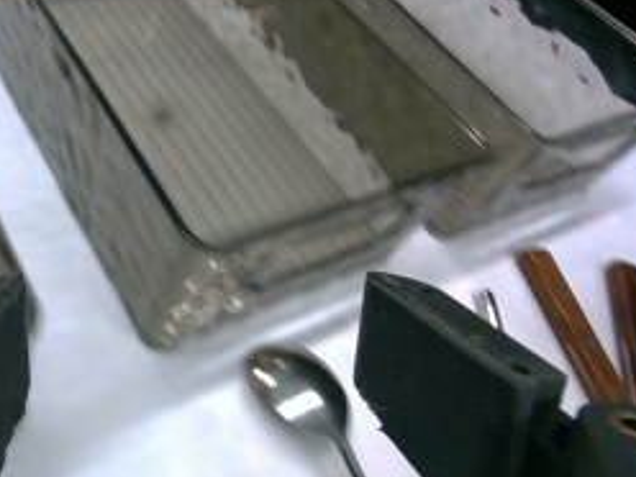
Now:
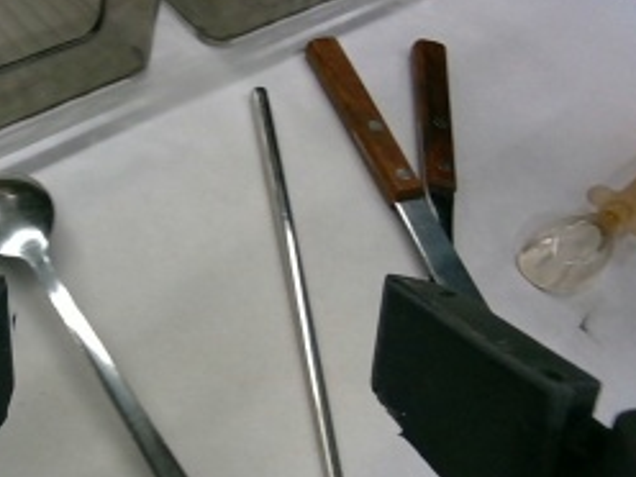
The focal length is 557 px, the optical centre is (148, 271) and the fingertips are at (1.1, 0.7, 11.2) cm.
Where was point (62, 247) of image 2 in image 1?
[347, 425]
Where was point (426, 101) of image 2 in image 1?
[633, 326]
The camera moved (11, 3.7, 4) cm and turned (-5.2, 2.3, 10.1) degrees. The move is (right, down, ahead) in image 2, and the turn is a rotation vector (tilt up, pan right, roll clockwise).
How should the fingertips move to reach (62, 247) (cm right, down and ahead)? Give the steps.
Match in image 1: (347, 425)
Lens distortion: small
Corrected for the turn = (347, 425) rotated by (5.2, -2.3, -10.1) degrees = (338, 336)
Shift in x = 338 − 62 = 276 px
Pixels from centre = 338 − 148 = 190 px
Depth = (focal length × move right − pixels from centre × move ahead) ÷ shift = (557 × 11 − 190 × 4) ÷ 276 = (6127 − 760) ÷ 276 = 5367 ÷ 276 = 19.4 cm
Right of the camera = (x − centre x) × depth ÷ focal length = (62 − 148) × 19.4 ÷ 557 = -3.0 cm
Down from the camera = (y − centre y) × depth ÷ focal length = (247 − 271) × 19.4 ÷ 557 = -0.8 cm
From the fingertips = (right, down, depth) − fingertips = (-3.0, -0.8, 19.4) − (1.1, 0.7, 11.2) = (-4.1, -1.5, 8.2) cm
Between the fingers? no
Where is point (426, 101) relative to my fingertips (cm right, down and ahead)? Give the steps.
Match in image 1: (633, 326)
Lens distortion: small
Corrected for the turn = (633, 326) rotated by (5.2, -2.3, -10.1) degrees = (594, 193)
Shift in x = 594 − 426 = 168 px
Pixels from centre = 594 − 148 = 446 px
Depth = (focal length × move right − pixels from centre × move ahead) ÷ shift = (557 × 11 − 446 × 4) ÷ 168 = (6127 − 1784) ÷ 168 = 4343 ÷ 168 = 25.9 cm
Right of the camera ≈ 13.1 cm
Down from the camera ≈ -8.0 cm
From the fingertips = (right, down, depth) − fingertips = (13.1, -8.0, 25.9) − (1.1, 0.7, 11.2) = (12.0, -8.7, 14.7) cm
Between the fingers? no
